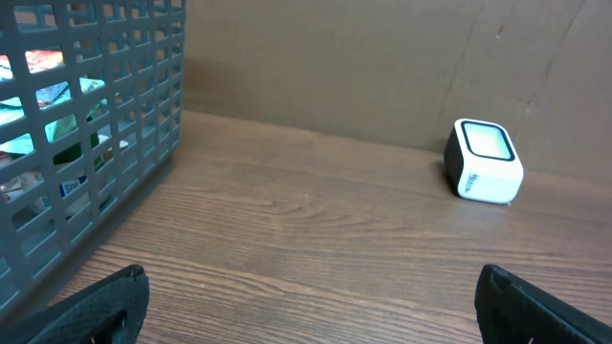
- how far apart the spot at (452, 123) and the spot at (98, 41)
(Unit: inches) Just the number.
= 21.9
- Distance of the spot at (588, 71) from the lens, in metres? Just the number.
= 0.509
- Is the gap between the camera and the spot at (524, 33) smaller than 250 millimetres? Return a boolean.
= False
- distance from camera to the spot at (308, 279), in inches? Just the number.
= 11.9
